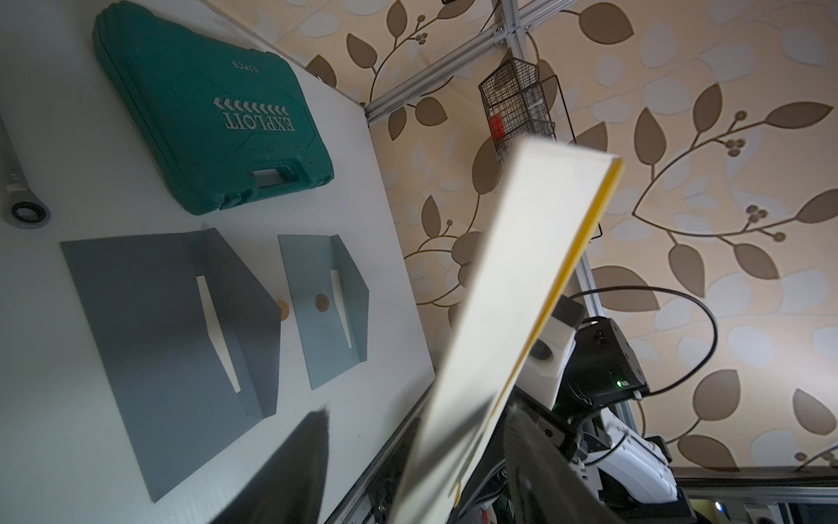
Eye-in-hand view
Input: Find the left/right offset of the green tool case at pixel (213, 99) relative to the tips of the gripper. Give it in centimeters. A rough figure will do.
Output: 24 centimeters to the left.
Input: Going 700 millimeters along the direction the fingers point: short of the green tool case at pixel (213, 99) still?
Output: No.
